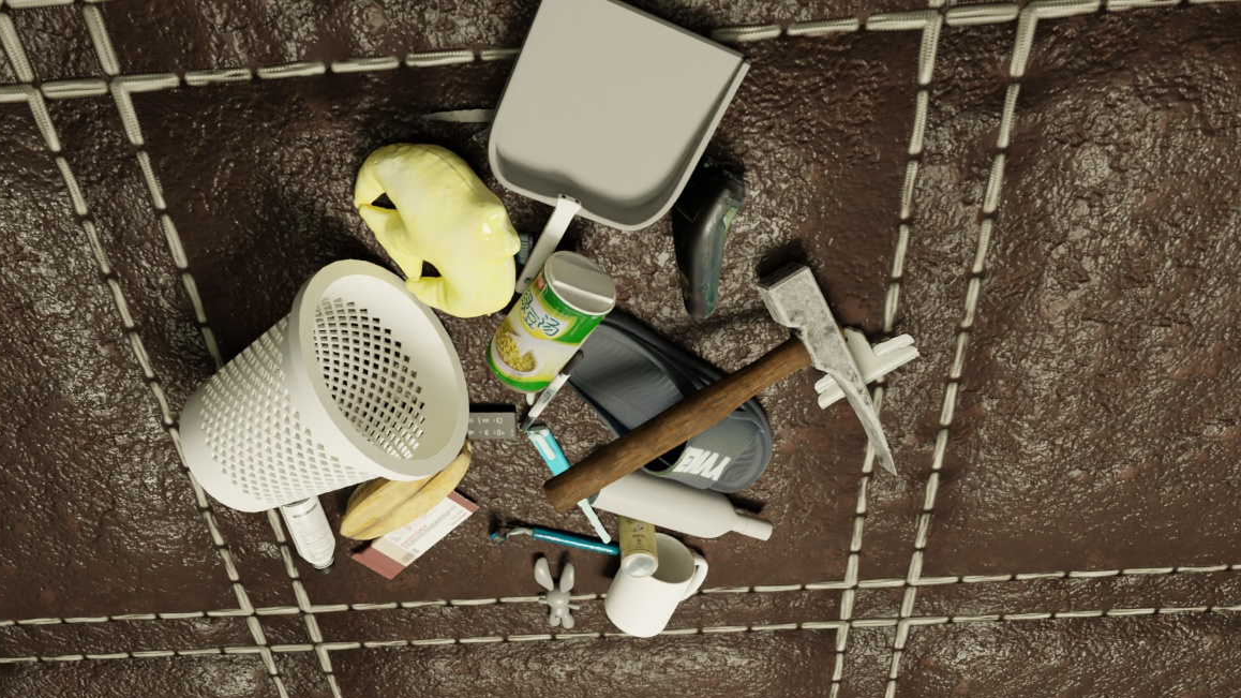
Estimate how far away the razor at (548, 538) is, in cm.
107.8
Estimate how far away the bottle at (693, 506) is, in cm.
101.9
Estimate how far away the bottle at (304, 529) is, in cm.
105.9
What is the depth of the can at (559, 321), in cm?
84.4
